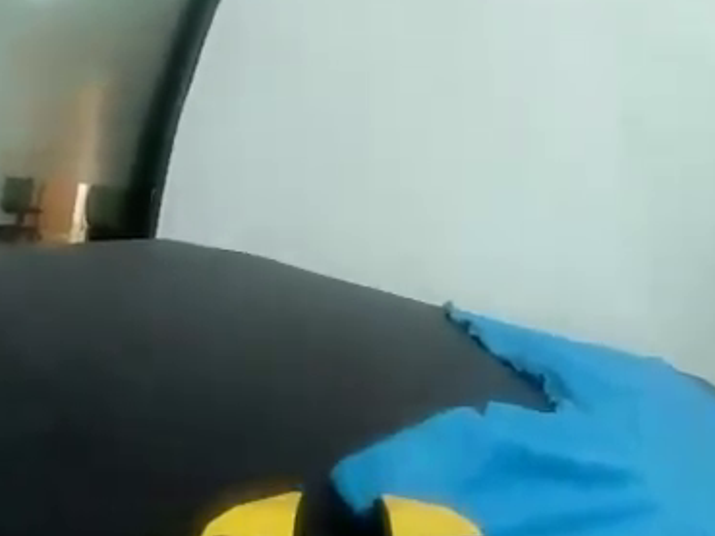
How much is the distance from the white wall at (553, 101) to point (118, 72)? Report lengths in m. 0.753 metres
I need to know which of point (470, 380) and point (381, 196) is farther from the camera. point (381, 196)
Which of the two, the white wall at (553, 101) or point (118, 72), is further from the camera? the white wall at (553, 101)
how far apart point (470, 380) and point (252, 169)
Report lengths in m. 0.556 metres
